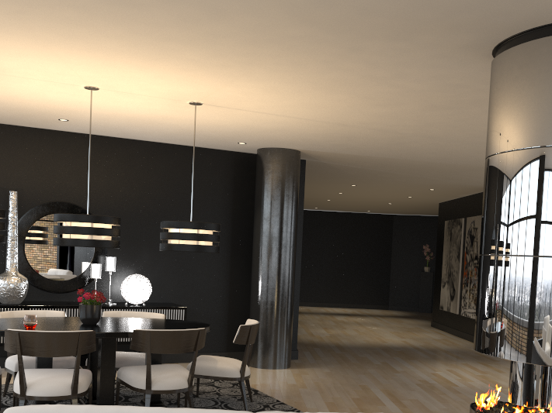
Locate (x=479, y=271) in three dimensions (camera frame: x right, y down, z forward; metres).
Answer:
(1.26, 0.40, 4.19)

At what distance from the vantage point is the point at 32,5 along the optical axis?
3.99 m

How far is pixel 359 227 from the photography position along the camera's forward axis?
19.5m

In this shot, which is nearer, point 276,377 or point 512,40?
point 512,40

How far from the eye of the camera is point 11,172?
7845 millimetres

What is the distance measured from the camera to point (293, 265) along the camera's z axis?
28.2 ft

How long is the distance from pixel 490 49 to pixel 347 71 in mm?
1049

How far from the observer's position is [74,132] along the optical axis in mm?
8165

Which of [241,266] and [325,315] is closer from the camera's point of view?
[241,266]

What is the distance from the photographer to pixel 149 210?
849 cm

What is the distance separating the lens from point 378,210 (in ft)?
59.9

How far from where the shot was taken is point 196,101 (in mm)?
6196

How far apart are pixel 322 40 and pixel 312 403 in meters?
3.62

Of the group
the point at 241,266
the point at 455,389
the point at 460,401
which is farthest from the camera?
the point at 241,266

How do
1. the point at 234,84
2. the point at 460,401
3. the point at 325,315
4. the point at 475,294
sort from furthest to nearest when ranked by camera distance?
the point at 325,315, the point at 475,294, the point at 460,401, the point at 234,84

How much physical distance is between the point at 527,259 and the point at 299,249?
570cm

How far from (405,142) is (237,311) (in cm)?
310

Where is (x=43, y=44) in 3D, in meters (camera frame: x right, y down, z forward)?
(-1.52, -1.05, 4.72)

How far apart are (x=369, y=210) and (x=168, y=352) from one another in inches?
535

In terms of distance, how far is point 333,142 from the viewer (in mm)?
7924

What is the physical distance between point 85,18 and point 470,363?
7.42 m

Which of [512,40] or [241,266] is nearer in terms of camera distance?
[512,40]

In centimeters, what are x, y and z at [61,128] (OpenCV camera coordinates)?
(-241, -86, 794)
